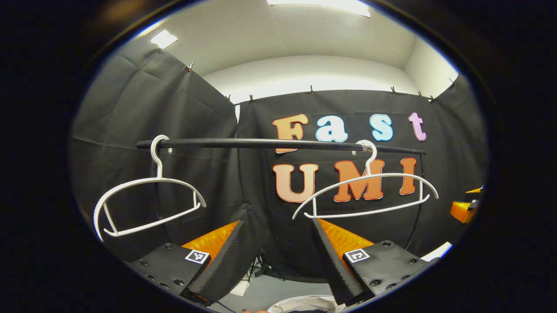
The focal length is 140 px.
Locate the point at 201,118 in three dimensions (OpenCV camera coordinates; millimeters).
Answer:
(-531, -312, 836)

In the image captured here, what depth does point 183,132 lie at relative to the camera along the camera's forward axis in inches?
27.04

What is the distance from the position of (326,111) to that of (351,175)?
1.828ft

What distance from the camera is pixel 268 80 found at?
135.8cm

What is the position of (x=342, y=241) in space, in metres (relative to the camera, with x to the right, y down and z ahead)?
(0.053, 0.078, 0.086)

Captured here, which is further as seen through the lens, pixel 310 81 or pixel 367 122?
pixel 310 81

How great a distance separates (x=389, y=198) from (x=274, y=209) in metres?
0.821

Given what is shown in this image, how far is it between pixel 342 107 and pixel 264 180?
0.855m

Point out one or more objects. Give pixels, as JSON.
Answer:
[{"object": "black rail", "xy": [278, 144]}]

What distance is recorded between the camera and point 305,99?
1022 mm

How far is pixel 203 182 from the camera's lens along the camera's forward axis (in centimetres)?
77.4

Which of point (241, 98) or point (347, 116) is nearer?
point (347, 116)

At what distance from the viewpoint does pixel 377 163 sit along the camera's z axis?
0.709 metres

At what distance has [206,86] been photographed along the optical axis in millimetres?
875

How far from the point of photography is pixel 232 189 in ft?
3.218

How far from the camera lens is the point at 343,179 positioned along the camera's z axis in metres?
0.772

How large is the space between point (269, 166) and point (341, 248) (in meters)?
0.922

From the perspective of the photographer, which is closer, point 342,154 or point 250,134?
point 342,154
